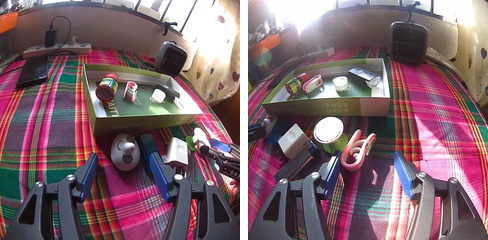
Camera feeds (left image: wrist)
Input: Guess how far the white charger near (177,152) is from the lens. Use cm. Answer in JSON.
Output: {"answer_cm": 13.7}
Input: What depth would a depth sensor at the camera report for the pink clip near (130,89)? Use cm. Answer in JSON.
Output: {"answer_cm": 21.0}
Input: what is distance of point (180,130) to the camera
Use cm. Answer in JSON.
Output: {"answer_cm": 19.9}
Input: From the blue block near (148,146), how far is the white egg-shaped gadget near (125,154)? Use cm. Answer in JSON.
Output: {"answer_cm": 3.7}
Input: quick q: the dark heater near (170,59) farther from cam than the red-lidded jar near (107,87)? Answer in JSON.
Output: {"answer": true}
